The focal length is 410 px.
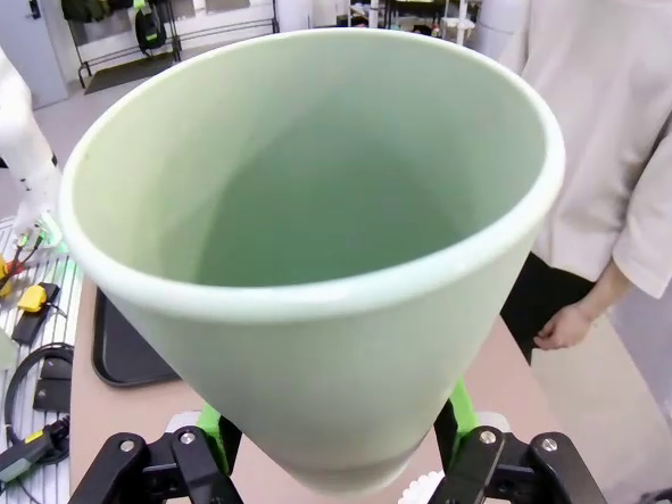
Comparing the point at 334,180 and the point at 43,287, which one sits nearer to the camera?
the point at 334,180

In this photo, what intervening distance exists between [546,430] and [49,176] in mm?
1031

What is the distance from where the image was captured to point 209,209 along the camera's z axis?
0.367 ft

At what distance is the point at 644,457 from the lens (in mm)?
1082

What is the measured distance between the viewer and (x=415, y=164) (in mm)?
109

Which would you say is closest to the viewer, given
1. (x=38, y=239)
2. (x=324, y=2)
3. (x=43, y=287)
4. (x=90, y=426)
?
(x=90, y=426)

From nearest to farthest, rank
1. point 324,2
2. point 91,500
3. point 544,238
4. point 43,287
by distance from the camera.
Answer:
point 91,500 < point 544,238 < point 43,287 < point 324,2

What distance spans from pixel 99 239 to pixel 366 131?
7.5cm

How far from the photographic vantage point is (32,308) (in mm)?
679

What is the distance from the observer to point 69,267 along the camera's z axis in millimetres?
791

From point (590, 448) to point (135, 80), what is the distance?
4.213 m

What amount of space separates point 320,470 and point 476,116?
10.3 centimetres

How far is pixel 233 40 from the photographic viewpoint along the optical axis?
3.794 meters

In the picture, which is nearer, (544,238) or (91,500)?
(91,500)

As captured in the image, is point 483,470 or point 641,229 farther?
point 641,229

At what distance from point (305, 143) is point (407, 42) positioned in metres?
0.041

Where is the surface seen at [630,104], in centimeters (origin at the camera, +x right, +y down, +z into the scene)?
(41.6, -21.1, 44.8)

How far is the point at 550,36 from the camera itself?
1.741ft

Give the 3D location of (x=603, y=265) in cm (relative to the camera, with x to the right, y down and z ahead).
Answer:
(45.8, 2.1, 60.1)

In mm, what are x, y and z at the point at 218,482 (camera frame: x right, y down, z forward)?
(-26, 52, 79)

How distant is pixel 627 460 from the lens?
1091 millimetres

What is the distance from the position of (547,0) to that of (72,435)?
942mm

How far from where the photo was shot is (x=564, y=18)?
1.623 feet
